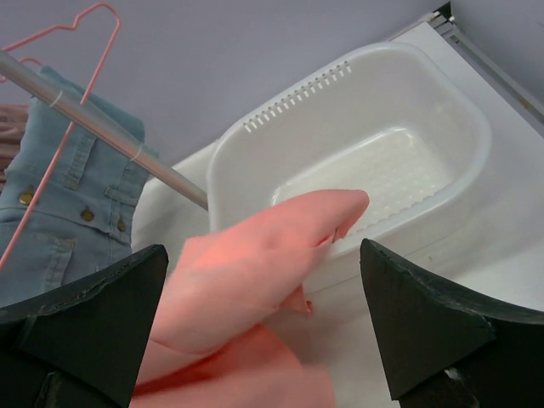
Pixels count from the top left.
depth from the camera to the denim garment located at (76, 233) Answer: 17.6in.
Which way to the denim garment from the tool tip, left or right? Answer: Left.
